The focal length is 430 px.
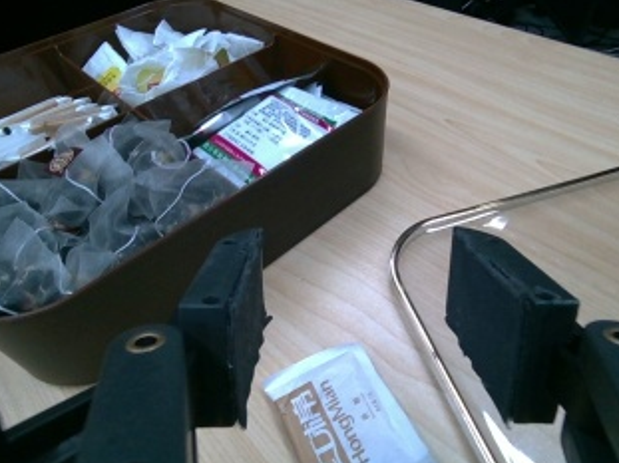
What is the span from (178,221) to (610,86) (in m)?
0.364

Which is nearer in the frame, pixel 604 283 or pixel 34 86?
pixel 604 283

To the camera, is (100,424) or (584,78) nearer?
(100,424)

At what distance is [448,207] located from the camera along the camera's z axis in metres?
0.272

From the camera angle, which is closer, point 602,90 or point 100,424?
point 100,424

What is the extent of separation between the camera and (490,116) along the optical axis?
336 mm

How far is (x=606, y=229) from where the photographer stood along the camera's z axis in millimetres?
251

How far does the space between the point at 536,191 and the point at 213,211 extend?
0.204m

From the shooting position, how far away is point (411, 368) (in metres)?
0.204

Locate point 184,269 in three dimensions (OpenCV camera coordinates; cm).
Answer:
(-5.8, 1.7, 20.1)

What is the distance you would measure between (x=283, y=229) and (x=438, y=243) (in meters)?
0.092

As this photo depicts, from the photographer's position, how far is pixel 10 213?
0.702 feet

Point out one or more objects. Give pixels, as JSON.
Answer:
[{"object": "clear lid", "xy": [598, 231]}]

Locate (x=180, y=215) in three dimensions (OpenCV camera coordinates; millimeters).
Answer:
(-64, -8, 216)

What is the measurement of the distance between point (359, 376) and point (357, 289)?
0.053 meters

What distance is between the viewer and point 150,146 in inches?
9.48

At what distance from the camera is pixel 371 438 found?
0.177 m

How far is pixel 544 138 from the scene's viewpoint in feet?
1.028
